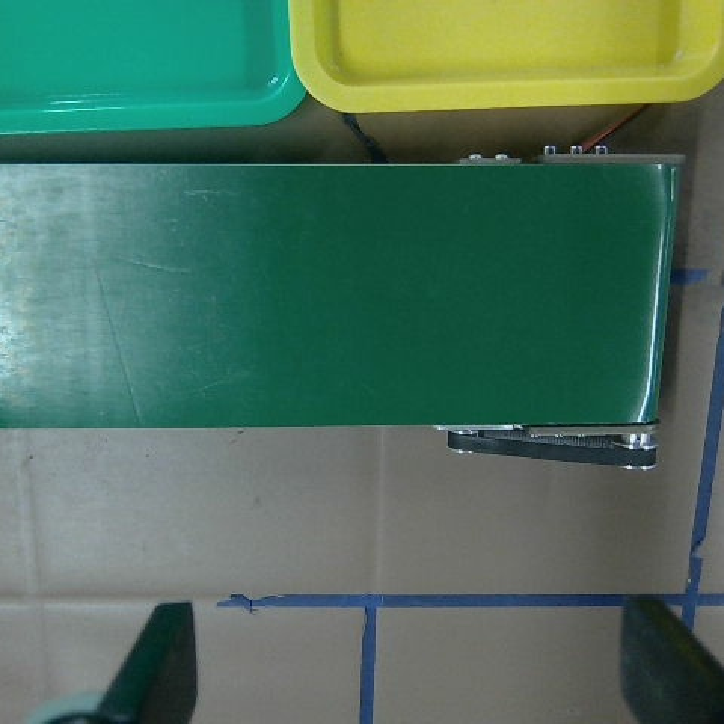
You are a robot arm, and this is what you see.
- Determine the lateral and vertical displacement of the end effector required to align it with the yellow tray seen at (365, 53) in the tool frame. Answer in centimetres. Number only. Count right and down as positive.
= [-0.5, -22.1]
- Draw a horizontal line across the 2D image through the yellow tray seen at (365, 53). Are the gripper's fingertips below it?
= yes
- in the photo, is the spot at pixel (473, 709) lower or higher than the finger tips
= lower
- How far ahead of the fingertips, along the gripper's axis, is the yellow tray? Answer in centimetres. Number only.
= 28.7
